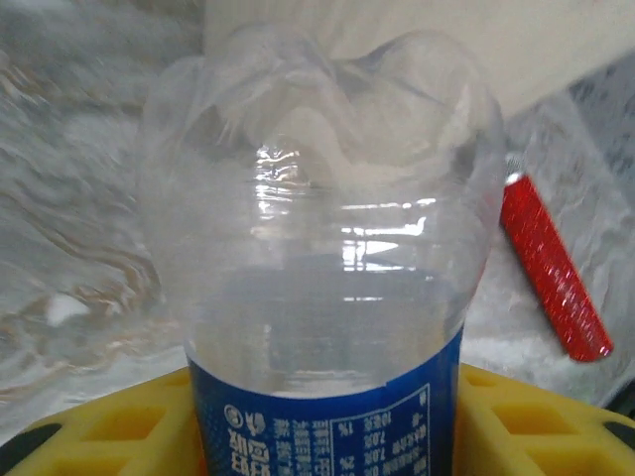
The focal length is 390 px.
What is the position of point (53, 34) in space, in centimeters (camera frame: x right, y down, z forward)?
(-19.0, -14.4, 27.1)

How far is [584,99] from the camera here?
1.808 ft

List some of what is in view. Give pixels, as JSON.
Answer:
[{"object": "clear bottle", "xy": [317, 248]}]

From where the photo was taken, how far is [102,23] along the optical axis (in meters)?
0.286

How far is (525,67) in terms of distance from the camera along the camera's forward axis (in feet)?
0.525

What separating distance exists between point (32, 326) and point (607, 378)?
0.506 metres

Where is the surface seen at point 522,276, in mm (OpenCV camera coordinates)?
(199, 37, 385)

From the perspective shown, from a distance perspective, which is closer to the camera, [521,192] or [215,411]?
[215,411]

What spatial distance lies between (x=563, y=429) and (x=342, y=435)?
37 millimetres

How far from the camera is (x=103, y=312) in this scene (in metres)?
0.244

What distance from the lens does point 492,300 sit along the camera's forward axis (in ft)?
1.194

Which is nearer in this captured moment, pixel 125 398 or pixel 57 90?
pixel 125 398

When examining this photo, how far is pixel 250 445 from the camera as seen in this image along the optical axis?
0.058m

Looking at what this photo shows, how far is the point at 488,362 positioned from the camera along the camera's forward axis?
0.346m

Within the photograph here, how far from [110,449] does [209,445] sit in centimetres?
1.5

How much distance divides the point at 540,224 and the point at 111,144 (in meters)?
0.364

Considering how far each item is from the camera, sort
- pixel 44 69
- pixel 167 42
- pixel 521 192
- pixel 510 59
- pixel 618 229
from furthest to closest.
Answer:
1. pixel 618 229
2. pixel 521 192
3. pixel 167 42
4. pixel 44 69
5. pixel 510 59

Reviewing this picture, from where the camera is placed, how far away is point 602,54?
0.510 feet
